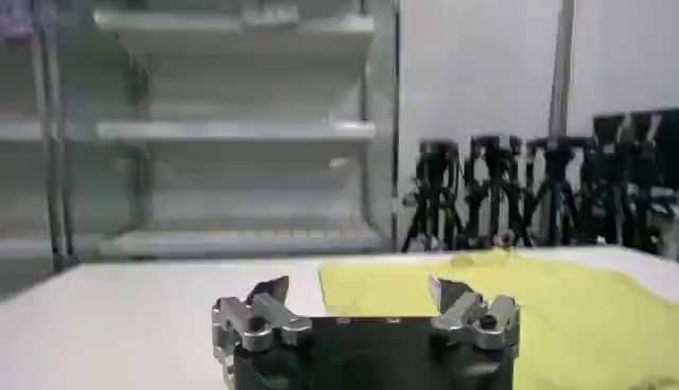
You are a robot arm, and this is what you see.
Input: Please tell me the depth of the point at 651,249 as seen from the camera.
(1) 0.91 meters (2) 1.33 meters
Output: (2)
Input: From where the camera sits, does the point at 640,209 lie nearer than the shirt located at 572,306?
(1) Yes (2) No
Output: (2)
Input: Determine whether the table located at 137,306 or the point at 382,67 is closer to the camera.
(1) the point at 382,67 (2) the table located at 137,306
Output: (2)
Input: Quick one: depth of the point at 648,319?
(1) 0.10 meters (2) 0.21 meters (3) 0.46 meters
Output: (3)
